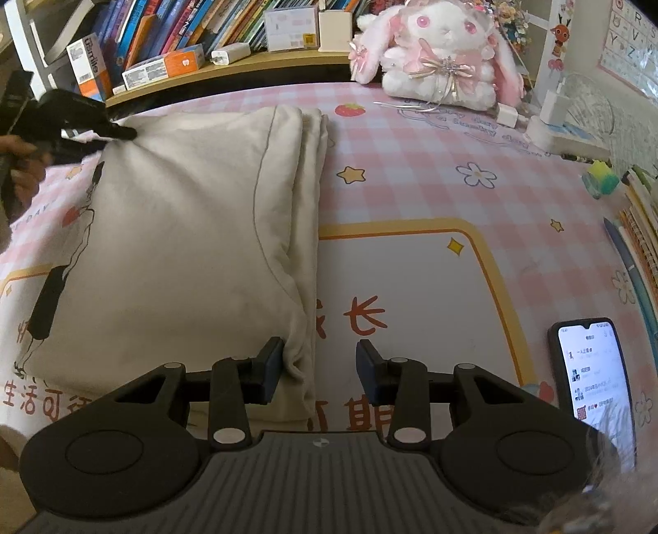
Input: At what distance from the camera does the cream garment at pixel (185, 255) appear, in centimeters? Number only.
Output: 19.2
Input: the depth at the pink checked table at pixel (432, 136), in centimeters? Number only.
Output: 30.1
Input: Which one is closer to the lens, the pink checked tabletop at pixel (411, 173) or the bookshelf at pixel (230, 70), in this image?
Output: pink checked tabletop
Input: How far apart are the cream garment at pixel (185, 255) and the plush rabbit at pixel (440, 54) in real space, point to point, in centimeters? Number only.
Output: 36.7
